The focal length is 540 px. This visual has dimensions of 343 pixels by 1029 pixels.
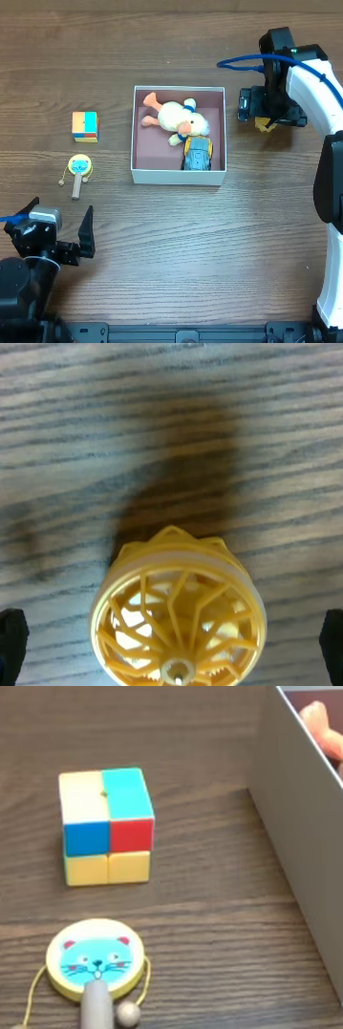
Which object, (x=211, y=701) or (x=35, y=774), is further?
(x=211, y=701)

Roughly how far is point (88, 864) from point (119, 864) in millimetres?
18

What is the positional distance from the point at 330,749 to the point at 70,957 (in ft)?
0.71

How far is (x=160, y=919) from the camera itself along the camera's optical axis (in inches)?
12.03

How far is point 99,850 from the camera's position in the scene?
0.985 ft

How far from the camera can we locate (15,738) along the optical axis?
17.26 inches

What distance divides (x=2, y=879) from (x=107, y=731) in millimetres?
187

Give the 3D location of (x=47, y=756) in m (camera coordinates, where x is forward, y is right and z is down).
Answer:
(0.422, -0.099, -0.080)

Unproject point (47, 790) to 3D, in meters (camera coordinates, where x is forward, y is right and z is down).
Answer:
(0.389, -0.091, -0.049)

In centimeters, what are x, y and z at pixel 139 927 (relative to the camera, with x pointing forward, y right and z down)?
(30.0, -1.8, 3.9)

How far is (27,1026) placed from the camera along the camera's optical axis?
0.801ft

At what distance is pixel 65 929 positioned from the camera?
0.28 metres

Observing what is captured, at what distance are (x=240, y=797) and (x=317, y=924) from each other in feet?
0.43

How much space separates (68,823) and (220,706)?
0.27 m

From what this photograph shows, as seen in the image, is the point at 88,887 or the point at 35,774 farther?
the point at 35,774

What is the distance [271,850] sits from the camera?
1.161ft

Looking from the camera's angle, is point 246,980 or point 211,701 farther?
point 211,701

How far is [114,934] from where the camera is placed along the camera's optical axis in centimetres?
28.2

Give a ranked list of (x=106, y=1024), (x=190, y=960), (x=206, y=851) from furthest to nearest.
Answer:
(x=206, y=851) > (x=190, y=960) > (x=106, y=1024)

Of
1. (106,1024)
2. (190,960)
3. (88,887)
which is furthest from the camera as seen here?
(88,887)

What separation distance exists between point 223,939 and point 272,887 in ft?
0.17

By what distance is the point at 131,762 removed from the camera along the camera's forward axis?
420 millimetres

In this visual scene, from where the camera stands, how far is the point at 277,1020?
26.3 centimetres
